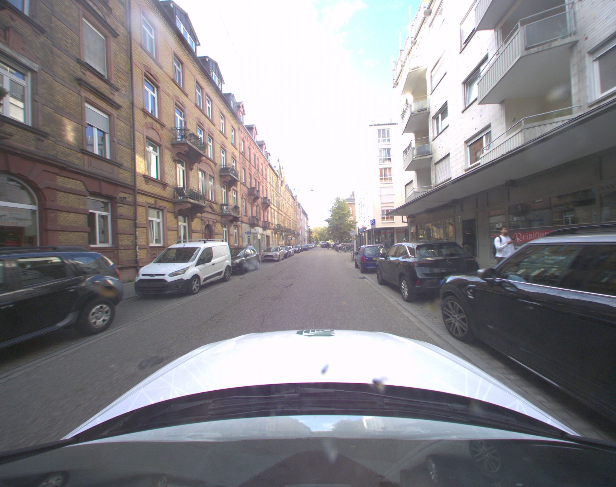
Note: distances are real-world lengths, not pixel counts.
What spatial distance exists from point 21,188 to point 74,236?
2089 millimetres

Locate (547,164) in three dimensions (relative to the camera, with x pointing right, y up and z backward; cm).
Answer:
(717, 233, -702)

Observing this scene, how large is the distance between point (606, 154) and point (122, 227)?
16886 mm

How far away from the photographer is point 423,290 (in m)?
5.45

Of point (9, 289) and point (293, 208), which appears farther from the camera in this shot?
point (293, 208)

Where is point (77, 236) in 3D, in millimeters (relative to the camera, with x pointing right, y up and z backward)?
(-8765, 211, -8595)

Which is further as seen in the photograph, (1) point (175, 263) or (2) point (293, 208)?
(2) point (293, 208)

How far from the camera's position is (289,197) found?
208 feet

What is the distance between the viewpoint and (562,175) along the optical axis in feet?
22.7

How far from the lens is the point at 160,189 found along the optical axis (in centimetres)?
1306

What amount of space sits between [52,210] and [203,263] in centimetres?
509

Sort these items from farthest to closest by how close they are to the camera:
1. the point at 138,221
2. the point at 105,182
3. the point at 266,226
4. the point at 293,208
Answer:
1. the point at 293,208
2. the point at 266,226
3. the point at 138,221
4. the point at 105,182

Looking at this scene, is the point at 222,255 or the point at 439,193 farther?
the point at 439,193

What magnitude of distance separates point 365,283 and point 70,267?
26.0ft

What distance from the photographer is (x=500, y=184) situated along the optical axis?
9.25 meters

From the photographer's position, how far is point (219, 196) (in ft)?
67.6

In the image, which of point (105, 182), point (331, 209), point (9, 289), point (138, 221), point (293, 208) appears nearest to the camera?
point (9, 289)

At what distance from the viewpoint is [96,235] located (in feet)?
36.3

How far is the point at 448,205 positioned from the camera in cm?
1261

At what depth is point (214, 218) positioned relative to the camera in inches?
757

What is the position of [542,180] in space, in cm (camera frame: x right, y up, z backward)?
(756, 198, -758)

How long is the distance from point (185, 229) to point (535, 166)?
18.0 m

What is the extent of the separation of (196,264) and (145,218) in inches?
246
